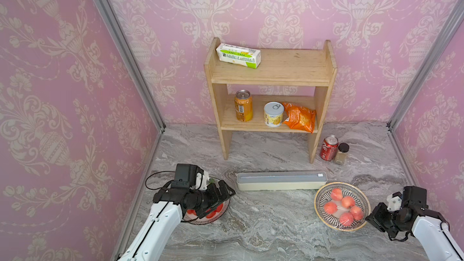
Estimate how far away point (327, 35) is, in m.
0.905
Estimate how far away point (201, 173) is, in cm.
80.5
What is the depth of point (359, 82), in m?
1.068
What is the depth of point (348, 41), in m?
0.931
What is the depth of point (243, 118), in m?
0.918
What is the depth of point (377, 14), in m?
0.850
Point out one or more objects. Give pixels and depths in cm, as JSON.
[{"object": "red cola can", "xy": [328, 149], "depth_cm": 102.6}, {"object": "spice jar with black lid", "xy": [341, 158], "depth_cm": 104.0}, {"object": "wooden shelf unit", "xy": [272, 90], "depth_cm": 110.5}, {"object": "orange snack bag", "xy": [299, 117], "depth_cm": 89.1}, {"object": "white yellow tin can", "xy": [273, 111], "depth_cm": 90.2}, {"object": "orange drink can", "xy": [243, 101], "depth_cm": 86.6}]
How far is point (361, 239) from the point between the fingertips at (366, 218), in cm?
7.7
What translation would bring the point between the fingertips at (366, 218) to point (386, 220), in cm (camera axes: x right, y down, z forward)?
1.2, -2.7, -11.7
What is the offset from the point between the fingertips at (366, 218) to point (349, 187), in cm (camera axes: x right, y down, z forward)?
-2.7, -9.6, 9.9
